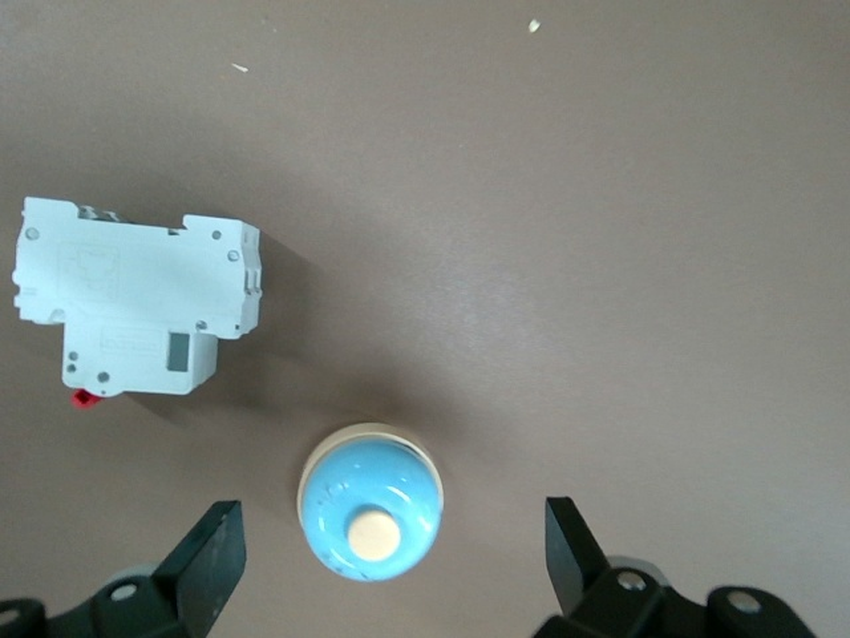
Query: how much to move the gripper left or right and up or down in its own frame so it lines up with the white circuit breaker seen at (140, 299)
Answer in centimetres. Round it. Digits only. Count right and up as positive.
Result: (-9, 6)
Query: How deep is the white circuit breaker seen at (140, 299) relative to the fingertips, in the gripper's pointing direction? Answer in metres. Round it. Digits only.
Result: 0.03
